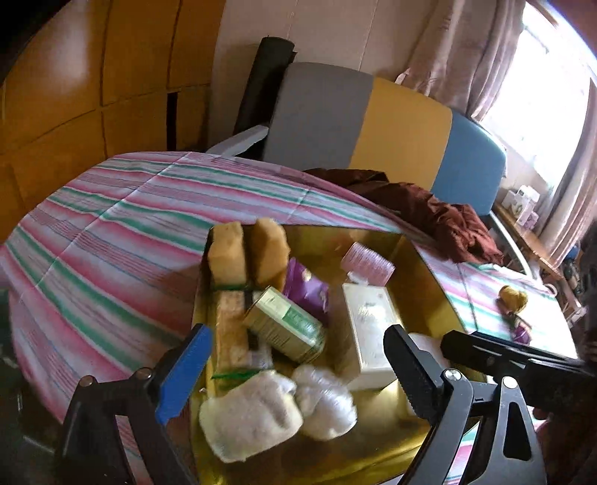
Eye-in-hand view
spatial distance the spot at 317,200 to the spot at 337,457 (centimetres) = 41.7
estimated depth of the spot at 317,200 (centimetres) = 44.1
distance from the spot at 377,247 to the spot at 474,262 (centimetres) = 29.0
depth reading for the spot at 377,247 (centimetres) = 32.6
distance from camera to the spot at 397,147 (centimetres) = 79.8
